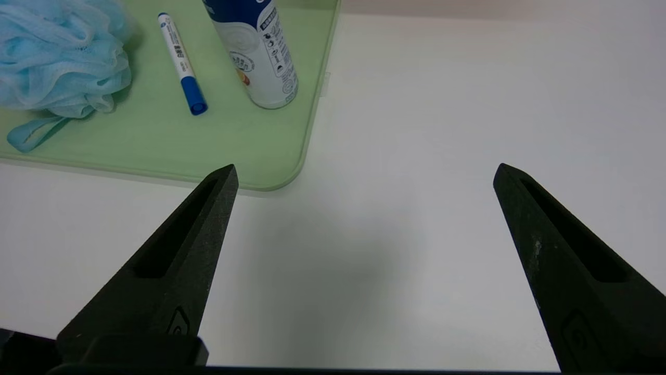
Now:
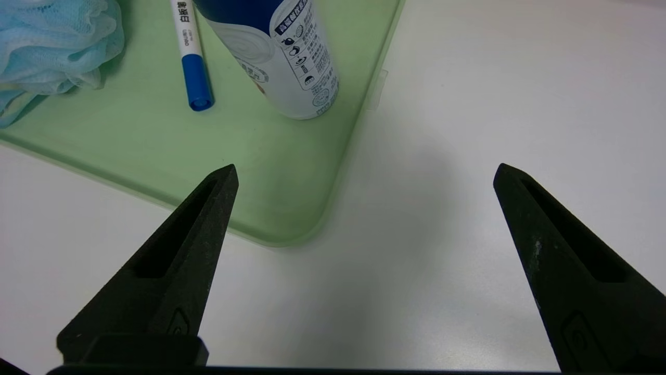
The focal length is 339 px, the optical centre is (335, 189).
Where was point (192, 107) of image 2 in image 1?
[192, 112]
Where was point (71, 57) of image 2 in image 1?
[98, 83]
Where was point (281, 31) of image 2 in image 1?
[263, 28]
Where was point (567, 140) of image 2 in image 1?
[452, 95]
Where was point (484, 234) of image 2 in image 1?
[412, 158]
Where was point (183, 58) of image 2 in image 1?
[181, 80]
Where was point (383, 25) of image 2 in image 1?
[322, 46]
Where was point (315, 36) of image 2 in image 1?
[282, 37]
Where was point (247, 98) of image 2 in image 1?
[232, 101]
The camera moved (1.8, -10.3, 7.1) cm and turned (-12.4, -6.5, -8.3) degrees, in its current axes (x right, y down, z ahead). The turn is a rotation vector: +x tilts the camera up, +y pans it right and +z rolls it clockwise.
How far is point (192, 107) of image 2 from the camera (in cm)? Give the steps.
Same point in image 1: (192, 112)
Lens distortion: small
Corrected for the turn = (192, 112) rotated by (12.4, 6.5, 8.3) degrees = (244, 16)
Parallax in y = 16 − 107 = -91 px
Pixels from centre = 16 − 189 = -173 px
Depth = (focal length × move down − pixels from centre × move ahead) ÷ parallax = (339 × (-10.3) − (-173) × 7.1) ÷ (-91) = (-3491.7 − (-1228.3)) ÷ (-91) = -2263.4 ÷ (-91) = 24.9 cm
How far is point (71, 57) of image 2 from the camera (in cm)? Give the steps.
Same point in image 1: (98, 83)
Lens distortion: small
Corrected for the turn = (98, 83) rotated by (12.4, 6.5, 8.3) degrees = (153, -27)
Parallax in y = -27 − 57 = -84 px
Pixels from centre = -27 − 189 = -216 px
Depth = (focal length × move down − pixels from centre × move ahead) ÷ parallax = (339 × (-10.3) − (-216) × 7.1) ÷ (-84) = (-3491.7 − (-1533.6)) ÷ (-84) = -1958.1 ÷ (-84) = 23.3 cm
